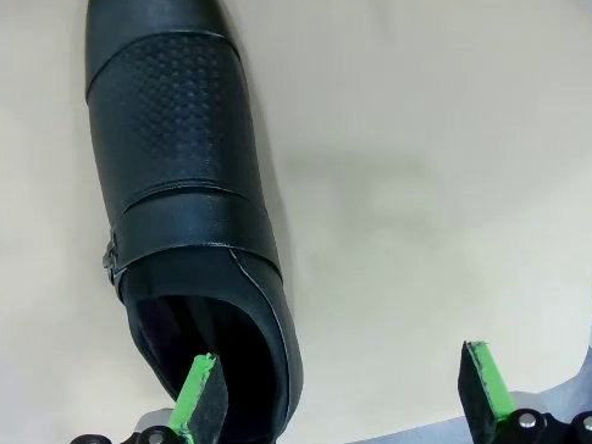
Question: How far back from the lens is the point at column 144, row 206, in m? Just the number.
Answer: 0.168

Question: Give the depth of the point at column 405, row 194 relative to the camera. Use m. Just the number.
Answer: 0.255

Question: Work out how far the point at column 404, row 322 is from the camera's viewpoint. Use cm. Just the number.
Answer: 28.5

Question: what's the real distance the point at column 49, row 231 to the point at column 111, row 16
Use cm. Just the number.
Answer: 14.9

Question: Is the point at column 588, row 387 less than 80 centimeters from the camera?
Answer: no

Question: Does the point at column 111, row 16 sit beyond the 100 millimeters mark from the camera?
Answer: yes

